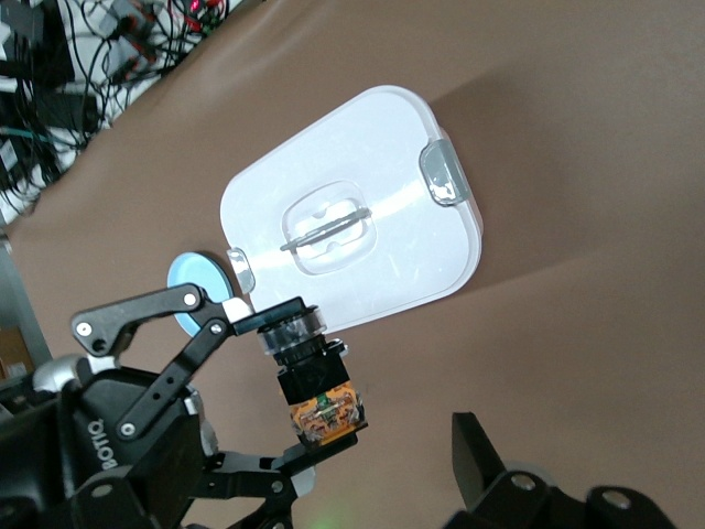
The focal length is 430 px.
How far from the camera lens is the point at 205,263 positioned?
0.806 metres

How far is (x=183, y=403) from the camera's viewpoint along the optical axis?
0.634 feet

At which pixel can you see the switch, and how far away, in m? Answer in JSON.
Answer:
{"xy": [314, 380], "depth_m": 0.203}

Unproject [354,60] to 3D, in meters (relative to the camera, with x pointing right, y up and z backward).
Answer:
(-0.001, 0.299, -0.614)

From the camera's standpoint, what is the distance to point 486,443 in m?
0.125

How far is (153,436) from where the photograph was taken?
0.612ft

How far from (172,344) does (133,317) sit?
84.5cm

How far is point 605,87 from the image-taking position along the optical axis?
47.6 centimetres

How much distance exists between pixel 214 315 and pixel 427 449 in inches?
22.82

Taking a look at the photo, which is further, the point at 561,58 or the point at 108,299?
the point at 108,299

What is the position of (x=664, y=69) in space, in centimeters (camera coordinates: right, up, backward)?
(32.8, 20.8, -44.8)

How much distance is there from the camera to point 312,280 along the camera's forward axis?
0.535 metres

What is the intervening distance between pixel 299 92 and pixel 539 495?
0.670m

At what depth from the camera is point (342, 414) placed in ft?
0.672

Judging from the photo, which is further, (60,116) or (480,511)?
(60,116)

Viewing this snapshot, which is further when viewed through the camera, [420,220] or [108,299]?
[108,299]

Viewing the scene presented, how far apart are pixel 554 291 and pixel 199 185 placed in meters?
0.644

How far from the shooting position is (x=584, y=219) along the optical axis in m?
0.512
